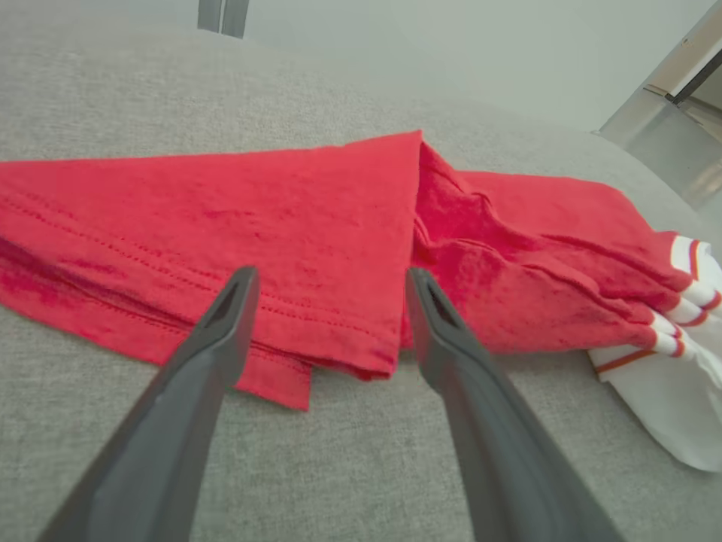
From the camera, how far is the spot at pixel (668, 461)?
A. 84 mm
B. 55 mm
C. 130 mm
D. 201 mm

D

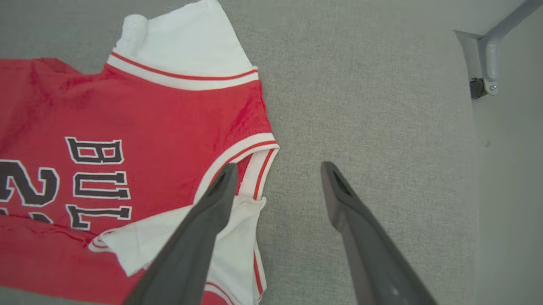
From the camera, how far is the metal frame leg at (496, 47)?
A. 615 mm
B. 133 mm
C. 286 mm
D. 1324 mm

A

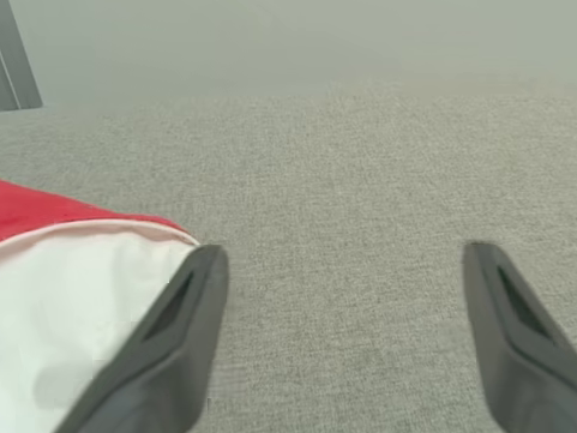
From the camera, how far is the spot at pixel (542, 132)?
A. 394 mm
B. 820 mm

A

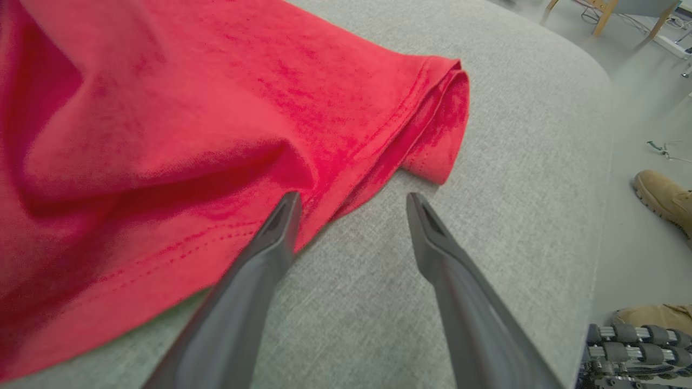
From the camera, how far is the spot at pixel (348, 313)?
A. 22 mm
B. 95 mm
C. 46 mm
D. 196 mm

B

